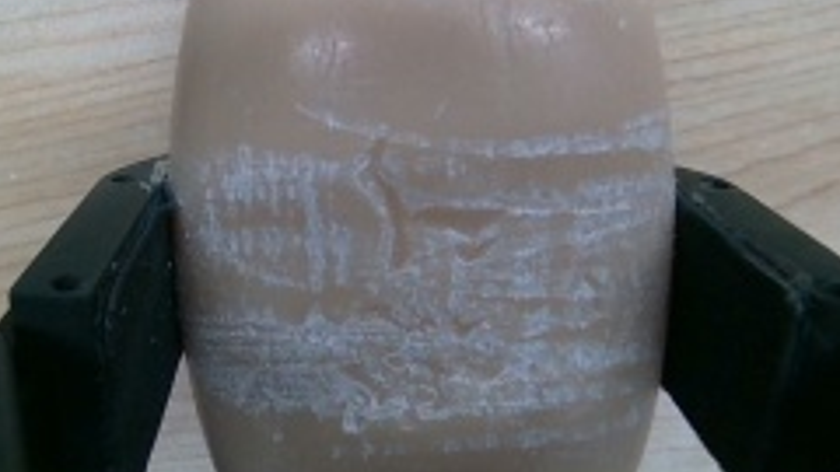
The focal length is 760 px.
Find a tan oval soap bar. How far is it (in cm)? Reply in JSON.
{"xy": [421, 159], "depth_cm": 7.0}
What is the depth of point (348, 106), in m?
0.071
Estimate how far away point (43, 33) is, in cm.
12.3
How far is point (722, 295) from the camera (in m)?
0.076
